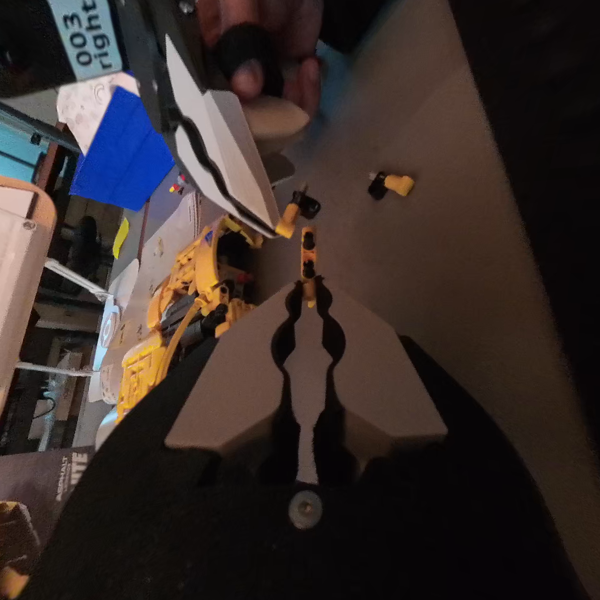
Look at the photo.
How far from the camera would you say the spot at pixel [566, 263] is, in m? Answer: Close to 0.094 m.
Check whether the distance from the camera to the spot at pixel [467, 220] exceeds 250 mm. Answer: no
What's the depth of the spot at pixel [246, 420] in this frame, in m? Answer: Somewhere near 0.068 m.
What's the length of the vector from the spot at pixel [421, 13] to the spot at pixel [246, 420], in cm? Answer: Roughly 25.5 cm in a straight line.
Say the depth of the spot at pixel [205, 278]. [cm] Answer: It's 20.4 cm away.
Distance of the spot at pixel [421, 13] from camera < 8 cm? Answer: no
